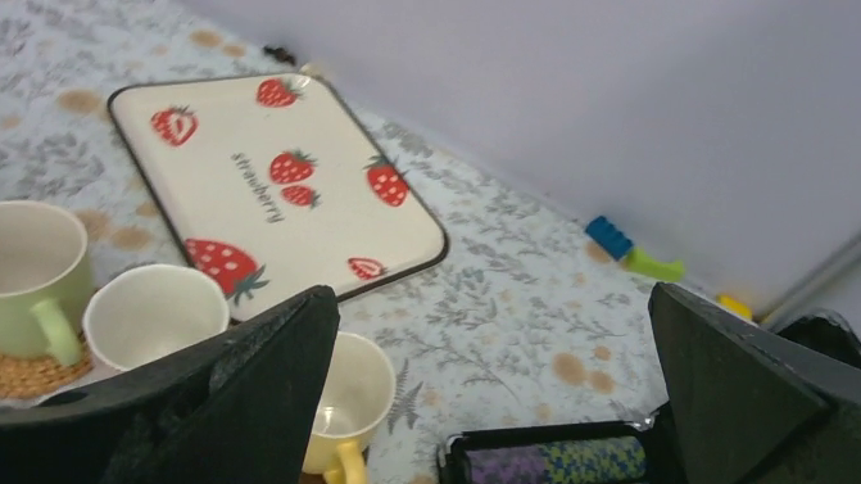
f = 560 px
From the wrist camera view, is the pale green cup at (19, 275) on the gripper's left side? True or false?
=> True.
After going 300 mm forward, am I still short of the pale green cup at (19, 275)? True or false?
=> False.
